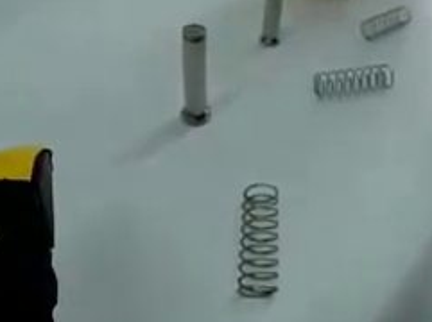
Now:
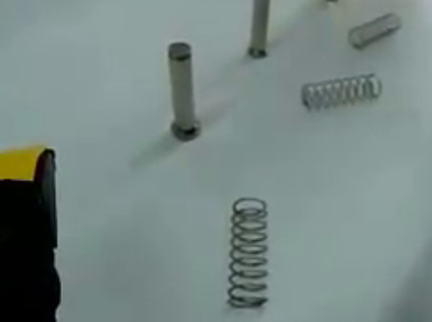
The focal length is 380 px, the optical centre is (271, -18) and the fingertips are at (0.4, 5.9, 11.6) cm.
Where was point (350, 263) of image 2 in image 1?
[359, 253]
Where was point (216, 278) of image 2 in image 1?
[224, 267]
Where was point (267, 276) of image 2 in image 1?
[277, 265]
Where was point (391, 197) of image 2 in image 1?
[401, 188]
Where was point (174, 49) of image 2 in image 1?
[188, 30]
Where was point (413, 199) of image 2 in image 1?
[421, 190]
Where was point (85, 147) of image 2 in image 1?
[89, 136]
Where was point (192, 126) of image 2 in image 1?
[203, 111]
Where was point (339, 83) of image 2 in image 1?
[352, 72]
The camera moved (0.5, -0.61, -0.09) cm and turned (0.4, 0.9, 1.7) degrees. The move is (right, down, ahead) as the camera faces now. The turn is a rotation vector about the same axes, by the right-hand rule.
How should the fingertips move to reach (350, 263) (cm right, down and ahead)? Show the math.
Match in image 1: (359, 253)
Lens distortion: too large to triangulate
Depth by eye ≈ 13.0 cm
Right of the camera ≈ 3.5 cm
Down from the camera ≈ 12.4 cm
From the fingertips = (right, down, depth) - fingertips = (3.5, 12.4, 13.0) - (0.4, 5.9, 11.6) = (3.1, 6.5, 1.4) cm
Between the fingers? no
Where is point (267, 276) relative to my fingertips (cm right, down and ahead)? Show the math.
Match in image 1: (277, 265)
Lens distortion: too large to triangulate
Depth by eye ≈ 12.4 cm
Right of the camera ≈ -0.2 cm
Down from the camera ≈ 12.4 cm
From the fingertips = (right, down, depth) - fingertips = (-0.2, 12.4, 12.4) - (0.4, 5.9, 11.6) = (-0.6, 6.5, 0.8) cm
Between the fingers? no
